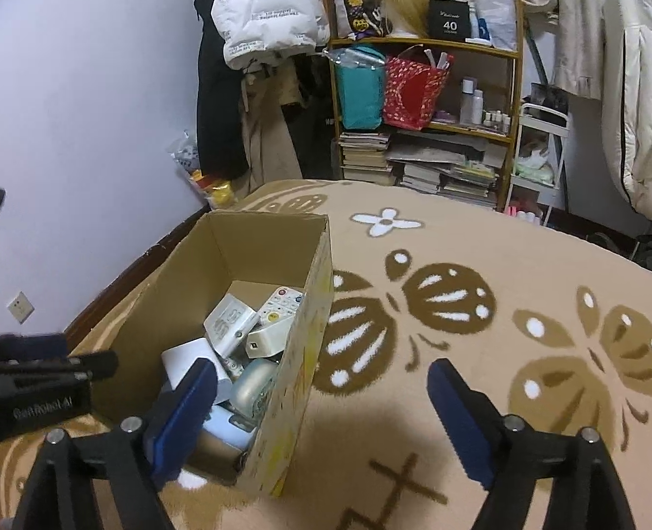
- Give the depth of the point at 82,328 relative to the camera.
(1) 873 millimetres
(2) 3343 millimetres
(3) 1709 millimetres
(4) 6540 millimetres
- (1)
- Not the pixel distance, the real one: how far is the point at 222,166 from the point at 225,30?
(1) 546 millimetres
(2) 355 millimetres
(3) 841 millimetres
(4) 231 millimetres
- (1)
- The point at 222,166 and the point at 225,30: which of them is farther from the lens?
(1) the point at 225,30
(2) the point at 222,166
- (2)
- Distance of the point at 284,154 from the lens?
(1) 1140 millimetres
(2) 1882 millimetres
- (1)
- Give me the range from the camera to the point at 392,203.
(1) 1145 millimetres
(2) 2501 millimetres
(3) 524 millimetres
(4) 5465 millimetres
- (3)
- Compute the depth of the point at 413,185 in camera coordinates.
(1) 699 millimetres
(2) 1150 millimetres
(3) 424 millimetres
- (2)
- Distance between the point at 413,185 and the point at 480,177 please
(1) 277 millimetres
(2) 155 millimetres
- (1)
